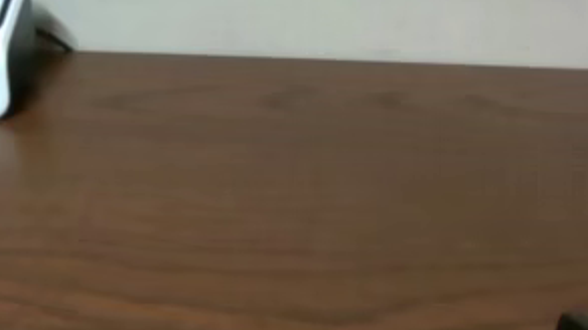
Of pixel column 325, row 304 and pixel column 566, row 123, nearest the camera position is pixel column 325, row 304.
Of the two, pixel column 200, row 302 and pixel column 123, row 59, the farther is pixel column 123, row 59.
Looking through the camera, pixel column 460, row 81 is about 586 mm away.
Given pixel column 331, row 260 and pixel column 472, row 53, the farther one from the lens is pixel column 472, row 53.
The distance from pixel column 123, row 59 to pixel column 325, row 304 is 345 mm.
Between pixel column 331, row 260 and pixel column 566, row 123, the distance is 259 mm.
